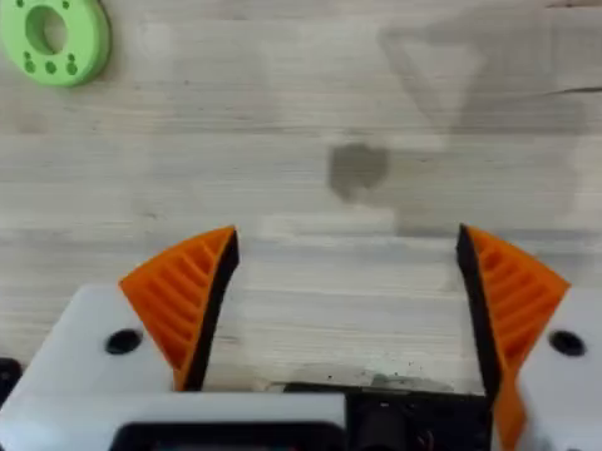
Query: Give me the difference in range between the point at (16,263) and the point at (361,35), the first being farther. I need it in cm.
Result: 13.2
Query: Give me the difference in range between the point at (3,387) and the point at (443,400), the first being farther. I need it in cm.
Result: 11.7
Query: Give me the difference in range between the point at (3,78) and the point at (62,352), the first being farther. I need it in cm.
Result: 31.6
